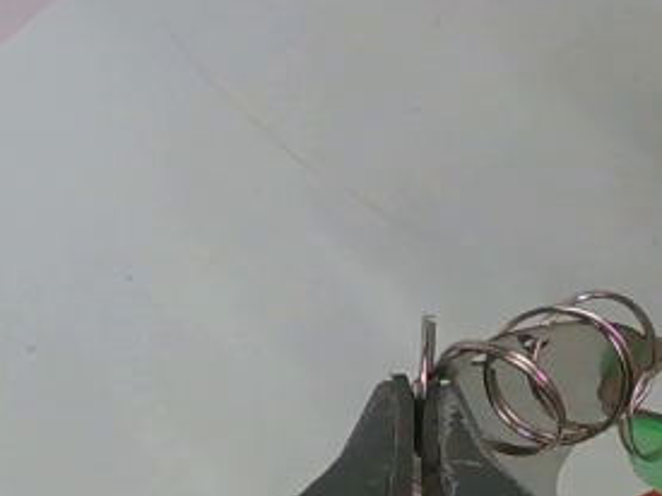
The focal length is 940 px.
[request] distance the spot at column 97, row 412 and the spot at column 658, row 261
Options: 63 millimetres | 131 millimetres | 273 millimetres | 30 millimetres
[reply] 273 millimetres
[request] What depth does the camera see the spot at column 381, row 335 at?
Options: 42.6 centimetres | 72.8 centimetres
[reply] 42.6 centimetres
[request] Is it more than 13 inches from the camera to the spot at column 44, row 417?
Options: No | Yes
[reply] Yes
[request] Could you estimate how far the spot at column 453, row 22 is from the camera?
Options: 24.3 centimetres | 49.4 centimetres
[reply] 49.4 centimetres
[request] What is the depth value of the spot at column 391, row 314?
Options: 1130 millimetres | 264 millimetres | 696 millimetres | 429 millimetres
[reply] 429 millimetres
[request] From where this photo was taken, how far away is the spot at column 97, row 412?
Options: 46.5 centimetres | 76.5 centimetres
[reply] 46.5 centimetres
